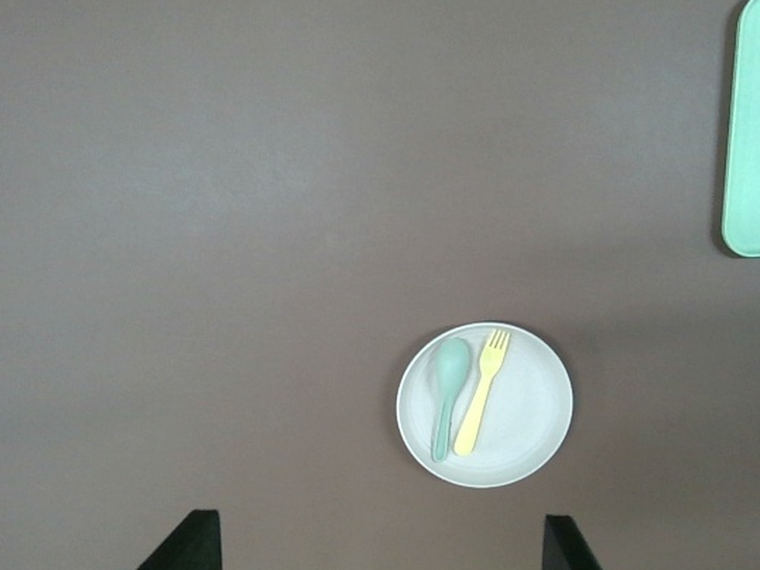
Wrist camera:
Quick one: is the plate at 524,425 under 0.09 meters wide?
No.
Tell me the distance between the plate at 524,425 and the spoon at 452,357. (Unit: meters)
0.124 meters.
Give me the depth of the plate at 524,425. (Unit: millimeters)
645 millimeters.
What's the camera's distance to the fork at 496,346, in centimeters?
61.9 centimeters.
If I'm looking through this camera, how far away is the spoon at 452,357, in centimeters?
61.0 centimeters.
